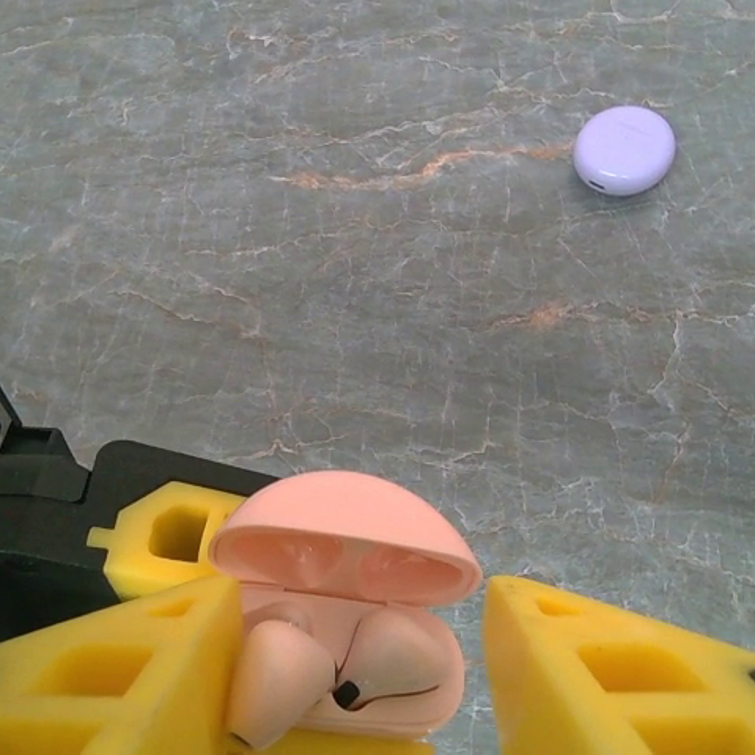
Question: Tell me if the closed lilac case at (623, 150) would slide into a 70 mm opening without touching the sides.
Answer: Yes

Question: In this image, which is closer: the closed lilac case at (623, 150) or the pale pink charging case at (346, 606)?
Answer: the pale pink charging case

